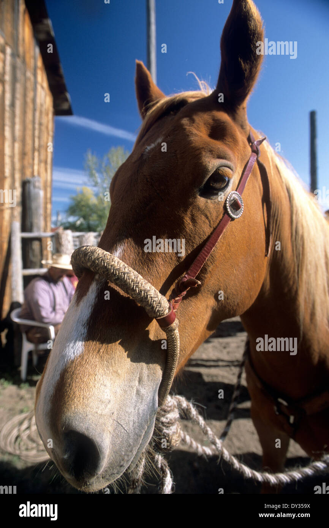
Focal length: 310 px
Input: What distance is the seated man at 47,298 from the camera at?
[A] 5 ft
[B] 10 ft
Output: [B]
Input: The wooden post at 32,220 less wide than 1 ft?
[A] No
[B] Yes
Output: [B]
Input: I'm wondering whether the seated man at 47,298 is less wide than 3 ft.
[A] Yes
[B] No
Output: [A]
